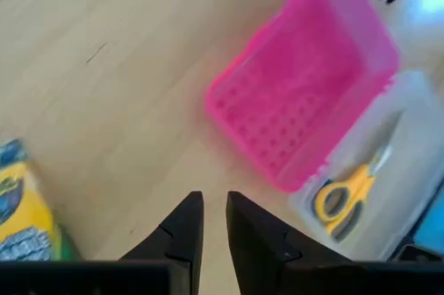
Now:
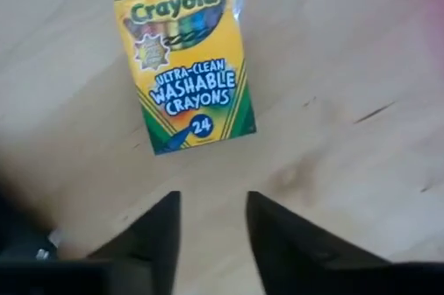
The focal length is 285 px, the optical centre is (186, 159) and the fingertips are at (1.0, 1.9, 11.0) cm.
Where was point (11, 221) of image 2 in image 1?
out of view
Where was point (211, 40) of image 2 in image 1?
[18, 215]
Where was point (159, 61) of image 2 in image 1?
out of view
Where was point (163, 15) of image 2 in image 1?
out of view
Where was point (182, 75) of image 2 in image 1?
out of view
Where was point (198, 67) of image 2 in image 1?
[11, 240]
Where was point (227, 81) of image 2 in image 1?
[42, 243]
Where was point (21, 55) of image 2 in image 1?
out of view
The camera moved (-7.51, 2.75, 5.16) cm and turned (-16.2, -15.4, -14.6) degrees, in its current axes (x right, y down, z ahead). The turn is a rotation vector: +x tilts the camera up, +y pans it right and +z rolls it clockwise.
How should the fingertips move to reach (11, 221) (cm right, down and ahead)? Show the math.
Match in image 1: out of view, so can't triangulate
Depth: about 21.7 cm
Right of the camera: about -13.5 cm
Down from the camera: about 4.7 cm
Offset = (right, down, depth) - fingertips = (-13.5, 4.7, 21.7) - (1.0, 1.9, 11.0) = (-14.5, 2.8, 10.7) cm
Would closing now pinch that exact spot? no
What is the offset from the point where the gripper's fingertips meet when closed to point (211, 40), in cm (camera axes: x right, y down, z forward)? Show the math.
Match in image 1: (18, 215)
Lens distortion: small
Corrected for the turn = (18, 215) rotated by (16.2, 15.4, 14.6) degrees = (110, 102)
Disparity in x = 110 - 211 = -101 px
Pixels from centre = 110 - 186 = -76 px
Depth = (focal length * move right - pixels from centre * move ahead) / disparity = (285 * (-7.51) - (-76) * 5.16) / (-101) = (-2140.35 - (-392.16)) / (-101) = -1748.19 / (-101) = 17.3 cm
Right of the camera = (x - centre x) * depth / focal length = (211 - 186) * 17.3 / 285 = 1.5 cm
Down from the camera = (y - centre y) * depth / focal length = (40 - 159) * 17.3 / 285 = -7.2 cm
Offset = (right, down, depth) - fingertips = (1.5, -7.2, 17.3) - (1.0, 1.9, 11.0) = (0.5, -9.1, 6.3) cm
Would closing now pinch that exact spot? no
